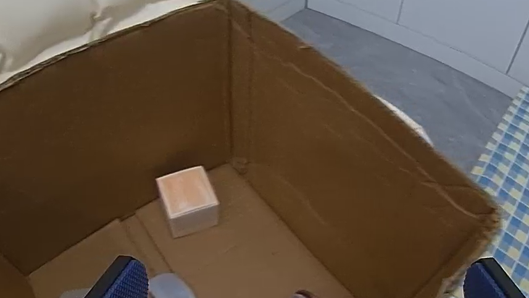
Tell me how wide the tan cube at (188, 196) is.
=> The tan cube at (188, 196) has a width of 53 mm.
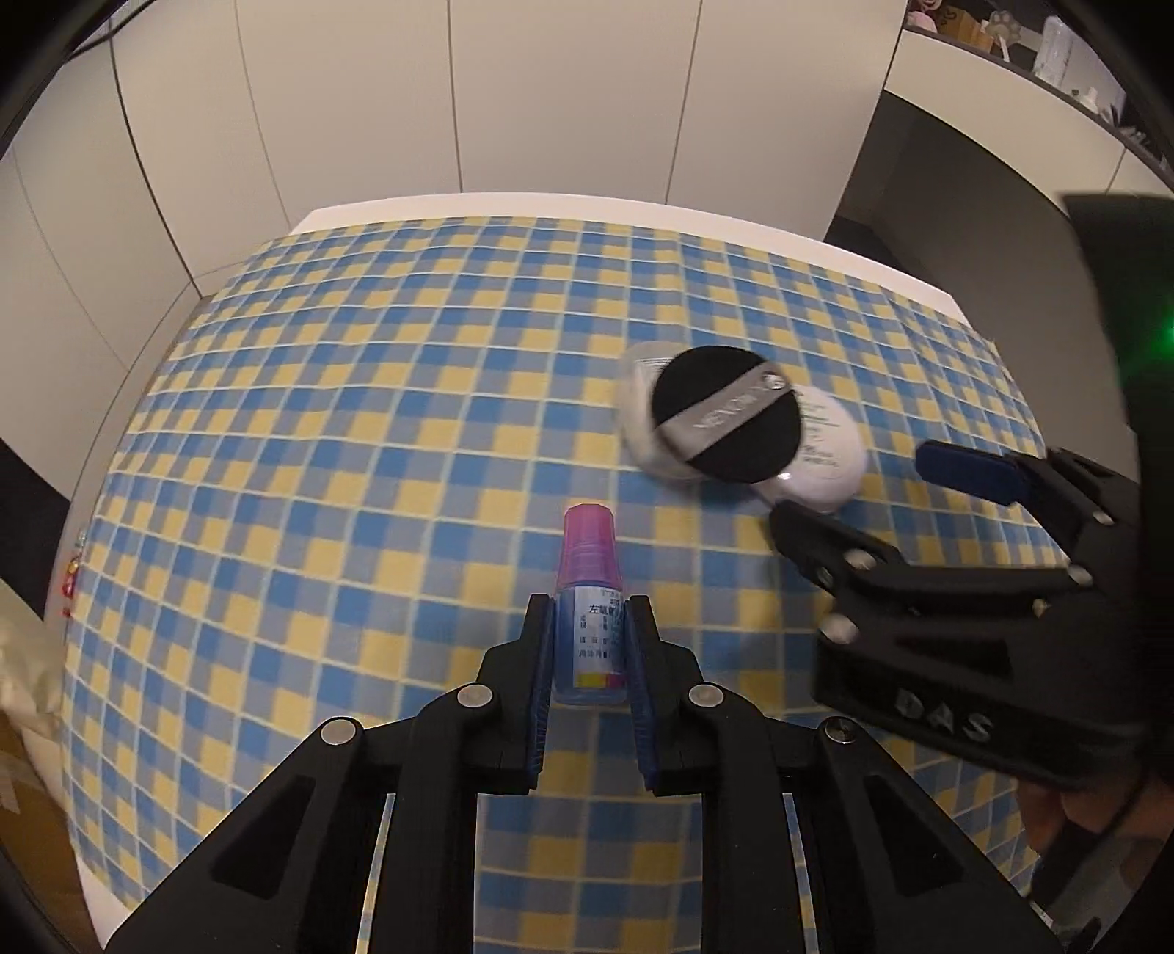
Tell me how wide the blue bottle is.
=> The blue bottle has a width of 17 mm.
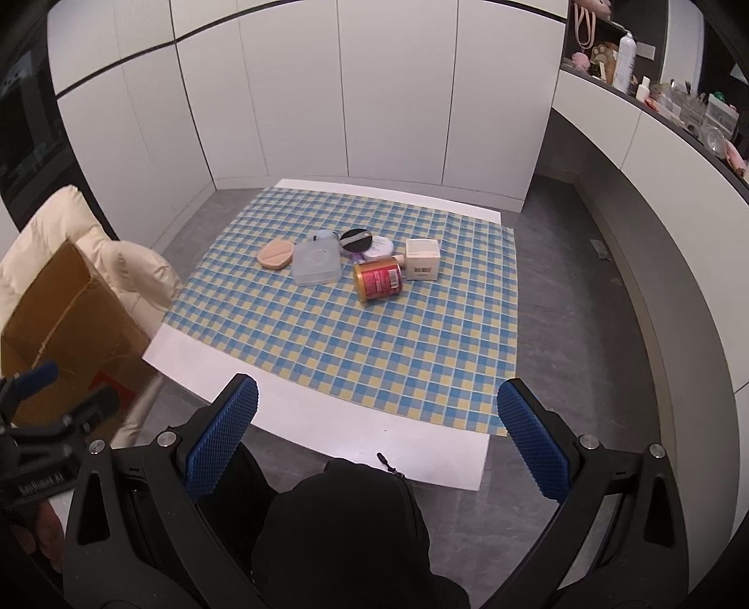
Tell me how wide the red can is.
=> The red can has a width of 67 mm.
